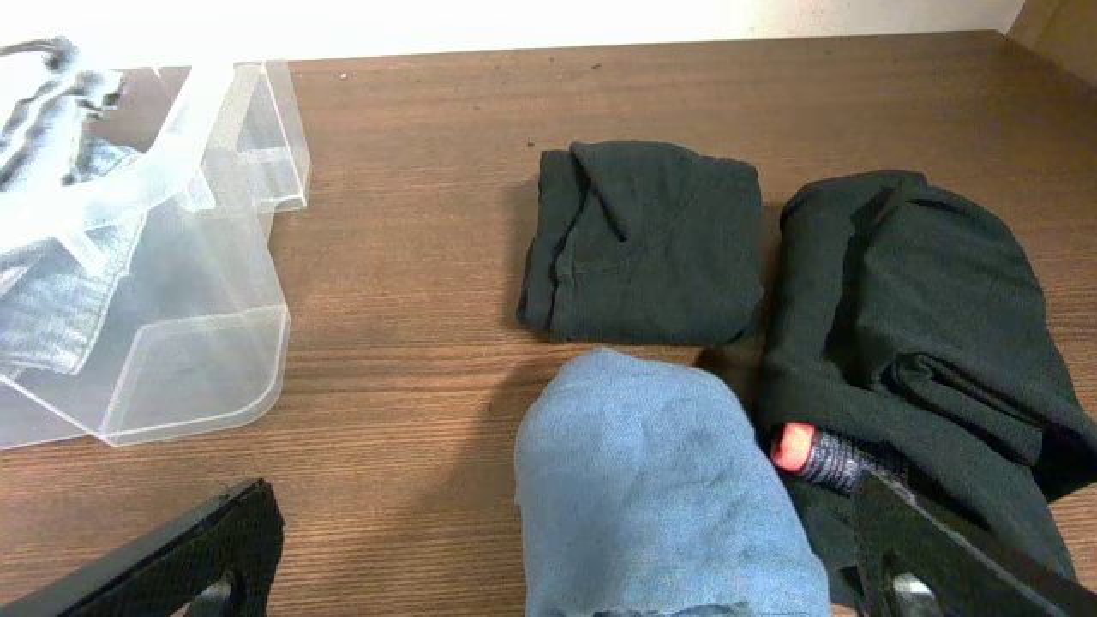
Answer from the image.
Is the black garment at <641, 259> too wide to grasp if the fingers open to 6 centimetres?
yep
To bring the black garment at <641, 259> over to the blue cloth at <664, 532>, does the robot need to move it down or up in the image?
down
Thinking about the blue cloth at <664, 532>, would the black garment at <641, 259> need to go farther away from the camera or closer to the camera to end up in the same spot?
closer
